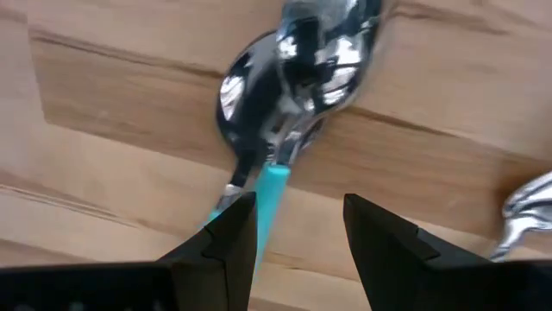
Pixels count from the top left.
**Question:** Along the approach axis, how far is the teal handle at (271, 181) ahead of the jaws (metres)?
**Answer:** 0.012 m

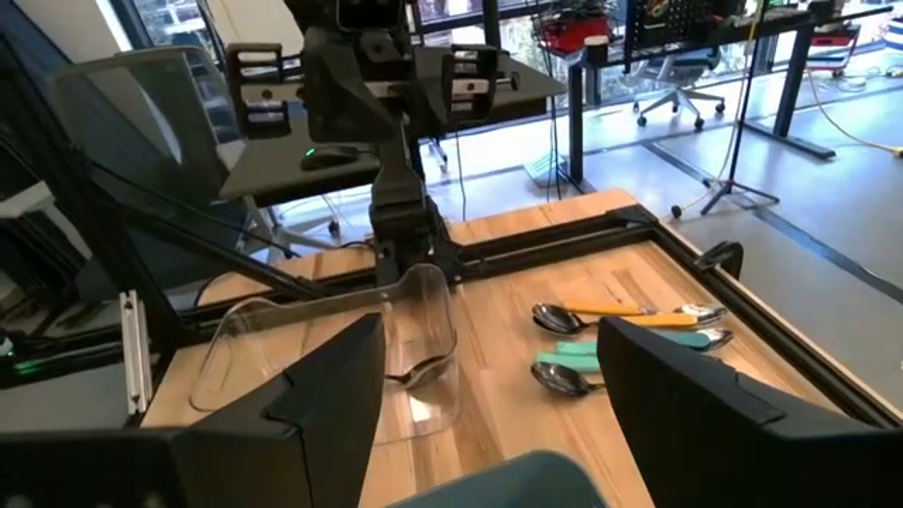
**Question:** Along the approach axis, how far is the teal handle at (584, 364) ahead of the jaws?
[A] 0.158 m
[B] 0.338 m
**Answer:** B

